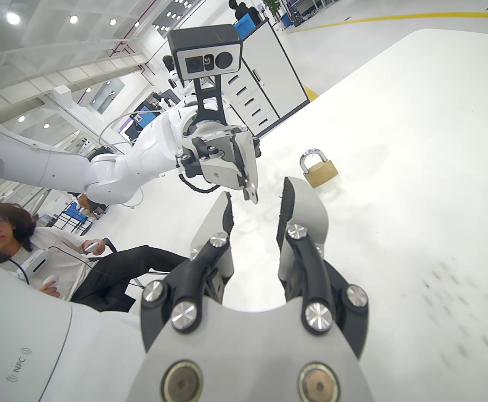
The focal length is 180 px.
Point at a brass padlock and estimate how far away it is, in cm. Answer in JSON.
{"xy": [322, 171], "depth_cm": 27.2}
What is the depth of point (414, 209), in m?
0.181
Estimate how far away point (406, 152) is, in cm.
22.6
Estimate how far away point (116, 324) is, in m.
0.291
